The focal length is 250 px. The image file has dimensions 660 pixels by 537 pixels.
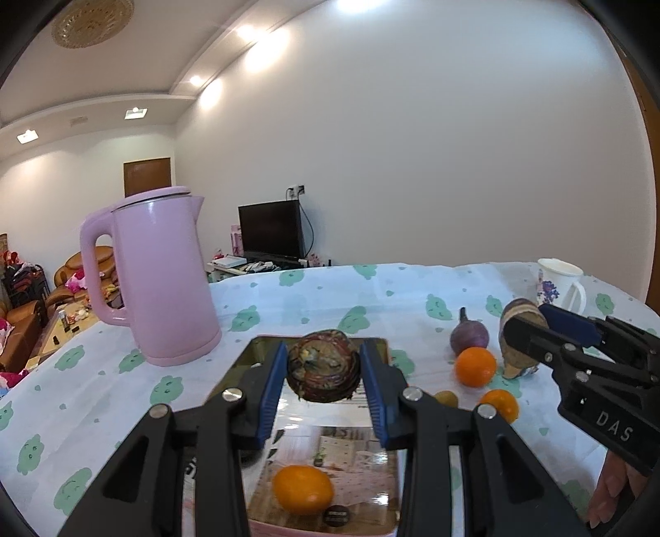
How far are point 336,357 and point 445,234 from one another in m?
1.361

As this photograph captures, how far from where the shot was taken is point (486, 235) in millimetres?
1109

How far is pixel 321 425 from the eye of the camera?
0.649 feet

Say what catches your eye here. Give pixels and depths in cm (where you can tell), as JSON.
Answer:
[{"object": "tin", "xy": [264, 345]}, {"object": "dark fruit", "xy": [323, 366], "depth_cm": 11.1}]

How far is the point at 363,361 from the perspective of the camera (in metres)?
0.105

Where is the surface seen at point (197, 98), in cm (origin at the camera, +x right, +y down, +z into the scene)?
(-179.7, -262.9, 255.3)

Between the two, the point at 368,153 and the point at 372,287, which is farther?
the point at 368,153

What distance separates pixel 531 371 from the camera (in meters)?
0.199

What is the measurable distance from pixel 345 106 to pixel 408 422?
1806 mm

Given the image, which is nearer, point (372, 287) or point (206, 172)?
point (372, 287)

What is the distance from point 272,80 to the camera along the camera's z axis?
1.690 meters

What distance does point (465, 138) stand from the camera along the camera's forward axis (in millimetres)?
1016

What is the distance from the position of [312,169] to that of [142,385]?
69.48 inches

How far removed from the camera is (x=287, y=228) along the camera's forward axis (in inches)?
72.55

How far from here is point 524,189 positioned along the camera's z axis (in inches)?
35.53

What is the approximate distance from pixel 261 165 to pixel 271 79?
85.6 cm

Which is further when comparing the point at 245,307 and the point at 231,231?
the point at 231,231

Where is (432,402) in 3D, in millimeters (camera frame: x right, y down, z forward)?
(36, 39, 71)
